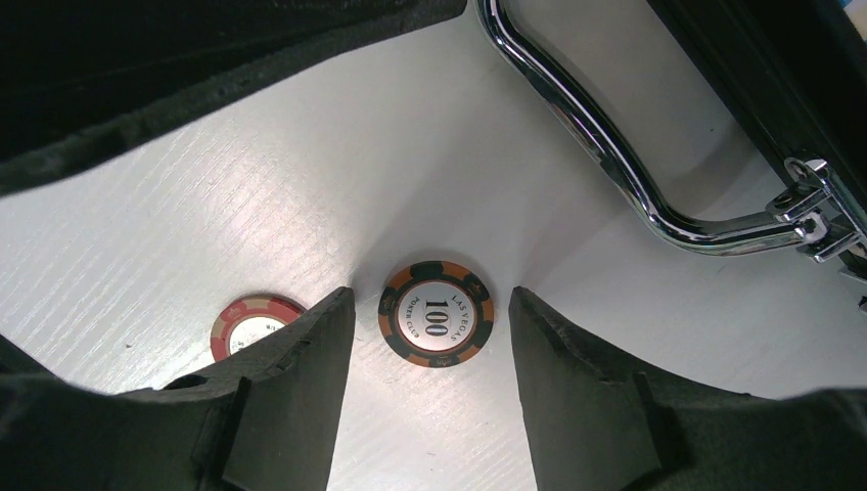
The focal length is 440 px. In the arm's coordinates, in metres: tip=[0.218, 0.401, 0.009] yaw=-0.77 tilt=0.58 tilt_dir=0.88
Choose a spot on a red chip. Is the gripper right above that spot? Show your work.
Red chip: at (257, 314)
Going straight down, the gripper lands at: (432, 292)
Error right in the image ≈ -0.062 m
Error up in the image ≈ -0.010 m
Image right, in the arm's axes = (cos(yaw), sin(yaw)) = (cos(-0.77), sin(-0.77)) = (0.718, -0.696)
Image up, in the arm's axes = (-sin(yaw), cos(yaw)) = (0.696, 0.718)
Move = error right * image right + error up * image up = -0.062 * (0.718, -0.696) + (-0.010) * (0.696, 0.718) = (-0.051, 0.036) m
New position = tip + move = (0.218, 0.401) + (-0.051, 0.036) = (0.167, 0.437) m
Distance to move = sqrt((-0.051)^2 + 0.036^2) = 0.062 m
Lined up (within 0.02 m)? 0.062 >= 0.02, so no
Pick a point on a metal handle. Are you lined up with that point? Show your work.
Metal handle: at (747, 234)
Going straight down, the gripper lands at: (432, 292)
Error right in the image ≈ 0.088 m
Error up in the image ≈ 0.028 m
Image right, in the arm's axes = (cos(yaw), sin(yaw)) = (cos(-0.77), sin(-0.77)) = (0.718, -0.696)
Image up, in the arm's axes = (-sin(yaw), cos(yaw)) = (0.696, 0.718)
Move = error right * image right + error up * image up = 0.088 * (0.718, -0.696) + 0.028 * (0.696, 0.718) = (0.083, -0.041) m
New position = tip + move = (0.218, 0.401) + (0.083, -0.041) = (0.301, 0.360) m
Distance to move = sqrt(0.083^2 + (-0.041)^2) = 0.093 m
Lined up (within 0.02 m)? 0.093 >= 0.02, so no
